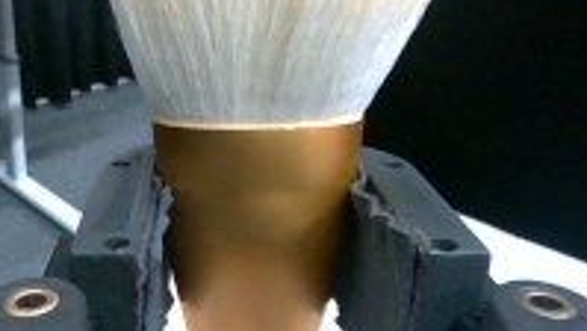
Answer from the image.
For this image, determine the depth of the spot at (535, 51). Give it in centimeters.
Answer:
104.2 centimeters or so.
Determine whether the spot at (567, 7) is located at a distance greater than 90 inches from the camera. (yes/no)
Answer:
No.
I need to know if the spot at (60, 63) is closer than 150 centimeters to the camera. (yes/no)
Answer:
No.
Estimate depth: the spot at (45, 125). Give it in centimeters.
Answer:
219.5 centimeters from the camera.
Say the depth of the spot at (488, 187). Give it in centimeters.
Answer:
About 113.5 centimeters.
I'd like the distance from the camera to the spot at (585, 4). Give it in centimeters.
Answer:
Close to 98.5 centimeters.
